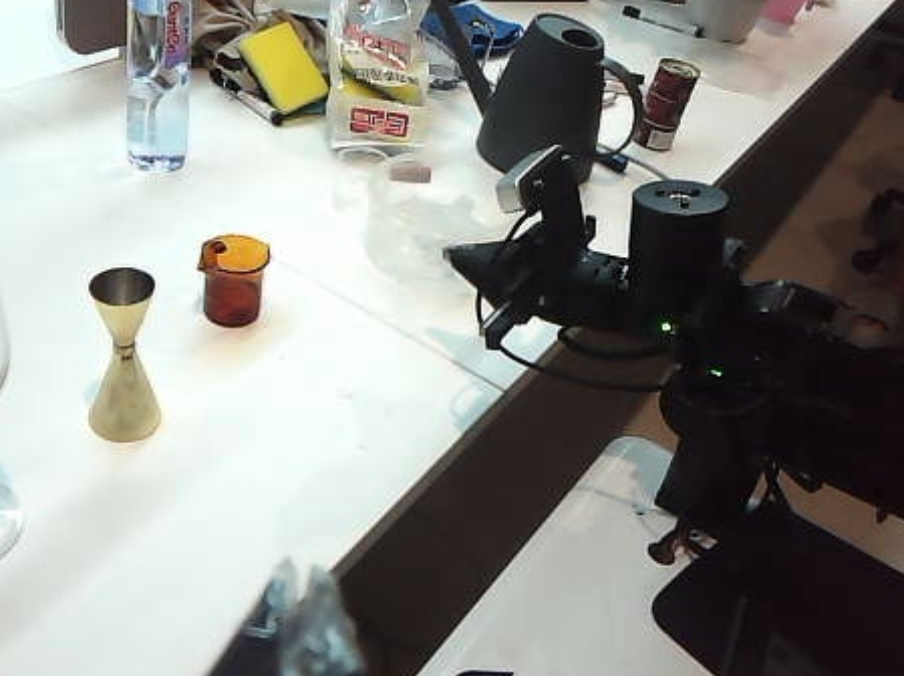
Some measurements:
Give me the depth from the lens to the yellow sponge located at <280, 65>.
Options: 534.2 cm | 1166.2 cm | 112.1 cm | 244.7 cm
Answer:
112.1 cm
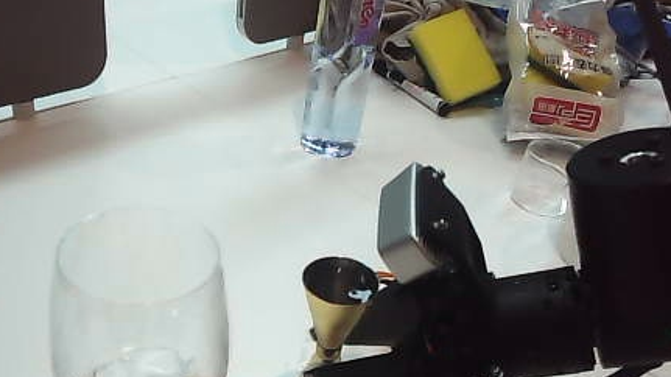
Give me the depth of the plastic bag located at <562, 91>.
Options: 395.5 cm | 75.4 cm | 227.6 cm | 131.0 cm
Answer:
75.4 cm
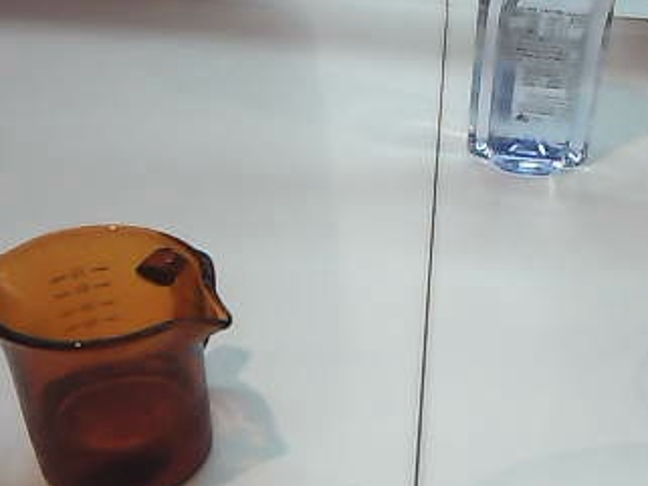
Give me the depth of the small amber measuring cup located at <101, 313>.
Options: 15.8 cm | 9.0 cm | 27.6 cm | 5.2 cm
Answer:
27.6 cm
